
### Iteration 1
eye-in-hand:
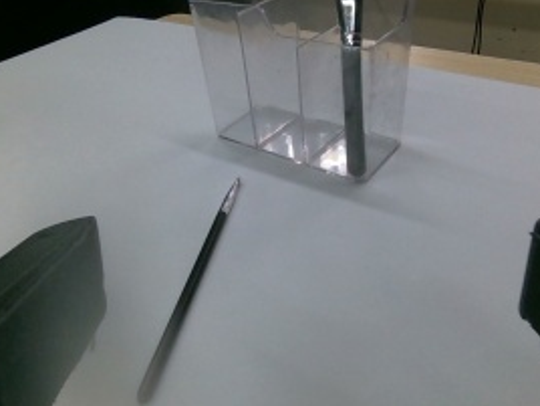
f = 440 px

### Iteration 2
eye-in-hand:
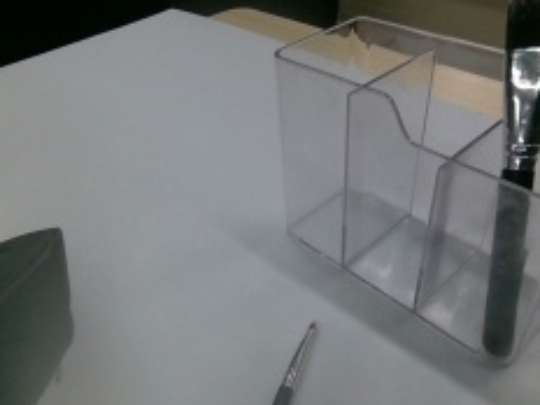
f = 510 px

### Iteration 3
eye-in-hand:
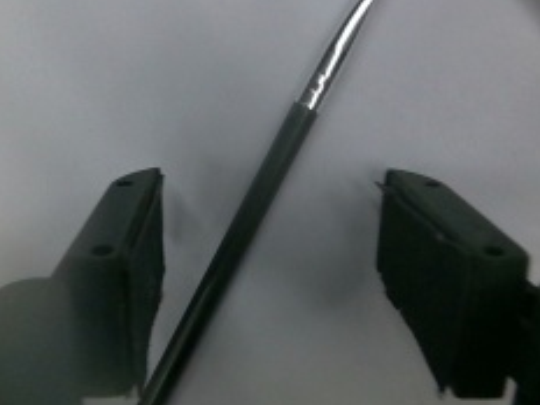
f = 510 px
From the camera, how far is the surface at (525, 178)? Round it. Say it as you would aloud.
Four inches
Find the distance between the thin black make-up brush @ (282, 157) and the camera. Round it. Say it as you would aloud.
Four inches
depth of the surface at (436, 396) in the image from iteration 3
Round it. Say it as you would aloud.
Five inches
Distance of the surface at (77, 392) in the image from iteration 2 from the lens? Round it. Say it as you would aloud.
Eight inches
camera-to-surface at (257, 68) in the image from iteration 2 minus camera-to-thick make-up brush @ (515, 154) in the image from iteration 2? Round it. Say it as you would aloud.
Ten inches
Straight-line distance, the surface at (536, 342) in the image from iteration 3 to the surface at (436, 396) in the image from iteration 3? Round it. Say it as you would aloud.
Two inches
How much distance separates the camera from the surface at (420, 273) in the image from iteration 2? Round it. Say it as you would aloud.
Eight inches
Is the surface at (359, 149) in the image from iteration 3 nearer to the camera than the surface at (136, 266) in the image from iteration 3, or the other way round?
The surface at (136, 266) in the image from iteration 3
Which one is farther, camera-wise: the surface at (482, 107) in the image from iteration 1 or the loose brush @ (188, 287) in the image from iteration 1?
The surface at (482, 107) in the image from iteration 1
